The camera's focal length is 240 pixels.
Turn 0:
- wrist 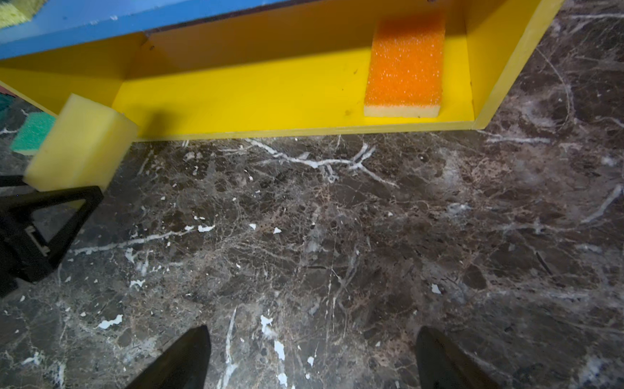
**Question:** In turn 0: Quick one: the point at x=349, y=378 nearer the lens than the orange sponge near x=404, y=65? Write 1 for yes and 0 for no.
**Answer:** 1

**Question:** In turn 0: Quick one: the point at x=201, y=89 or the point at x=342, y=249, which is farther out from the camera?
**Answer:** point at x=201, y=89

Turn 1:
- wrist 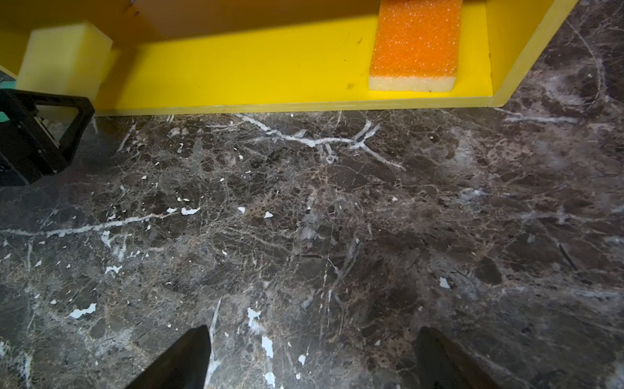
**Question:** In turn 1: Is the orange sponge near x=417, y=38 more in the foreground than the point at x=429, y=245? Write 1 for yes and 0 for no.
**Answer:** 0

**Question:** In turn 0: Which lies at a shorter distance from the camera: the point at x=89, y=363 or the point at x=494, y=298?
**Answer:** point at x=494, y=298

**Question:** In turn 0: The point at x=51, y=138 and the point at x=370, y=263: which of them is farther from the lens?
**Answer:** point at x=51, y=138

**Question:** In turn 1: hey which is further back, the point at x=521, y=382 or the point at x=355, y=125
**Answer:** point at x=355, y=125

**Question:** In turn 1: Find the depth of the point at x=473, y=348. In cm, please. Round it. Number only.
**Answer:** 15

